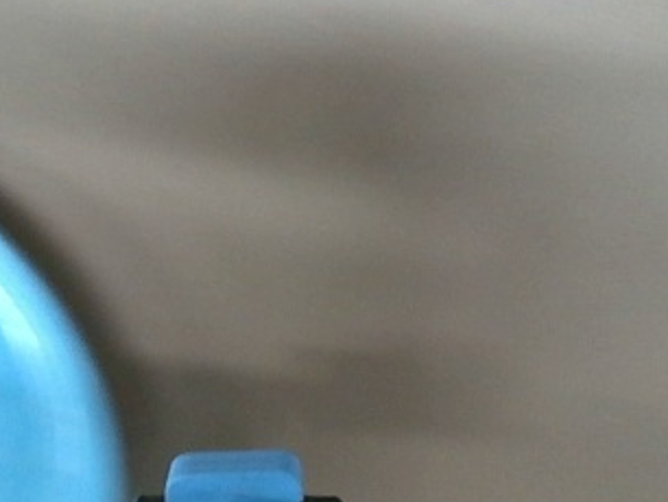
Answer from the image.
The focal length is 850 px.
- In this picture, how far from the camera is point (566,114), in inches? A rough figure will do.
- Roughly 8 in.
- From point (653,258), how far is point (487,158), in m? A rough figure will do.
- About 0.05 m.
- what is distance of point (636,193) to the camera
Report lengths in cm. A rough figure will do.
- The camera is 22 cm from point (636,193).
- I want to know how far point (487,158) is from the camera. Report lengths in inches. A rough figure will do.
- Depth: 9 in.
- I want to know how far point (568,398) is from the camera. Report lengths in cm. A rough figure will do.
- That's 24 cm.
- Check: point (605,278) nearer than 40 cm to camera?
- Yes
